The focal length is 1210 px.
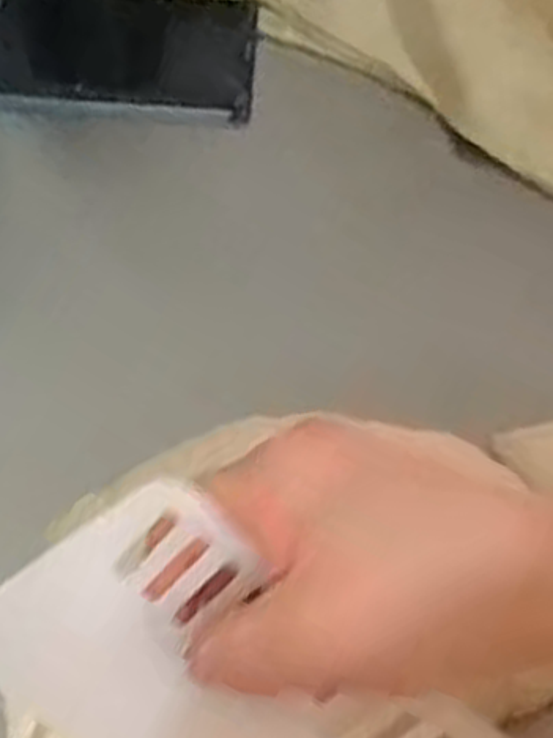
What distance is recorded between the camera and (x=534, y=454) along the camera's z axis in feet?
1.91

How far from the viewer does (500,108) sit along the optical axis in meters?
0.68

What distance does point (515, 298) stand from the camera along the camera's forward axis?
636 mm

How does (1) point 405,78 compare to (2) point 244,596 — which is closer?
(2) point 244,596

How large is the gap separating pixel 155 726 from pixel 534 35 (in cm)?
45.2

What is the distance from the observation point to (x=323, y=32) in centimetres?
70.4

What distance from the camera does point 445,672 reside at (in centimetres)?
32.4

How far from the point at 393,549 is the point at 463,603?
23 millimetres

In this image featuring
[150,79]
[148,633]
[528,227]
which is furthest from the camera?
[150,79]

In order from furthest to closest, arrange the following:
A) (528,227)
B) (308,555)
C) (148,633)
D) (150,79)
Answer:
(150,79)
(528,227)
(148,633)
(308,555)

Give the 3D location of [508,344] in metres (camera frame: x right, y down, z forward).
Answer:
(0.116, -0.012, 0.624)

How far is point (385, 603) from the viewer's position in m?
0.32

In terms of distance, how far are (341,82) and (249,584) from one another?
429mm

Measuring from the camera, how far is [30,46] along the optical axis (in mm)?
742

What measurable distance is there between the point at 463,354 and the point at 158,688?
0.973ft

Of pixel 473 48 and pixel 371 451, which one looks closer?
pixel 371 451

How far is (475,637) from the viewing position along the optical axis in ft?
1.06

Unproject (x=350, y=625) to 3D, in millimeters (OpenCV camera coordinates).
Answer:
(19, 68, 321)

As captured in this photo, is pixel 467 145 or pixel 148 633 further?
pixel 467 145

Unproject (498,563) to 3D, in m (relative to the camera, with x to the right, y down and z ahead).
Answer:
(0.059, 0.052, 0.326)

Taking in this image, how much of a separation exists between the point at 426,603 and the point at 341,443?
0.175 feet

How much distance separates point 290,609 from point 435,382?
30.8 centimetres

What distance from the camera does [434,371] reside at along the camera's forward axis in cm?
62.0
